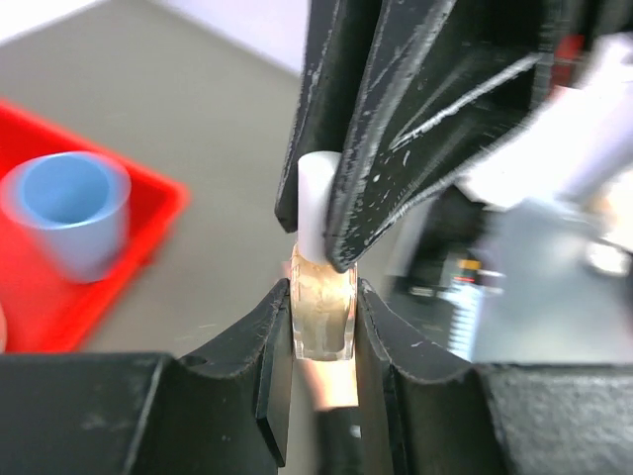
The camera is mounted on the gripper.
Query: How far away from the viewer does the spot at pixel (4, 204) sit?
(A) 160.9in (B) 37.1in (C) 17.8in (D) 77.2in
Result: (C)
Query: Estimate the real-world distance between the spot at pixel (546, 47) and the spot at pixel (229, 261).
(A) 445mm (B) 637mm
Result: (A)
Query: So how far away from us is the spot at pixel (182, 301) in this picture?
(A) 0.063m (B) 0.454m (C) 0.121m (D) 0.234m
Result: (B)
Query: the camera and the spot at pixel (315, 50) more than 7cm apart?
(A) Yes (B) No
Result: (A)
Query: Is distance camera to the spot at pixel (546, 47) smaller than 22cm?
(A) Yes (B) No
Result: (A)
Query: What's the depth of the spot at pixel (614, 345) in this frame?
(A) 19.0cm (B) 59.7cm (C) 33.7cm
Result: (B)
